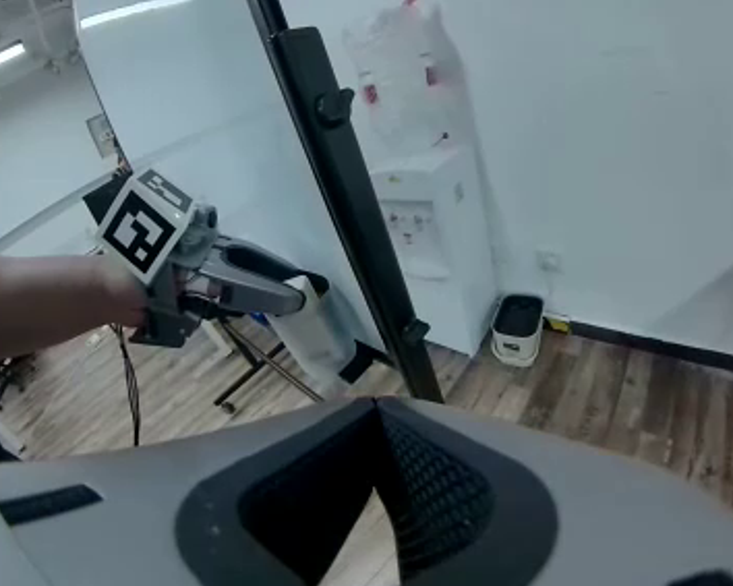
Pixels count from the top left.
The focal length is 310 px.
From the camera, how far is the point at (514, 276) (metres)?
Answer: Approximately 1.221 m.
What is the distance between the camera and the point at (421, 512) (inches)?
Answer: Estimated at 3.5 in.
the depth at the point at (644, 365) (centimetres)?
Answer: Roughly 94.9 cm from the viewpoint.
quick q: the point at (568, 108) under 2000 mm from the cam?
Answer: Yes
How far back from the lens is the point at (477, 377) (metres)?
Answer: Roughly 1.219 m from the viewpoint.
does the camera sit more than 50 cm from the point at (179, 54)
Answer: No
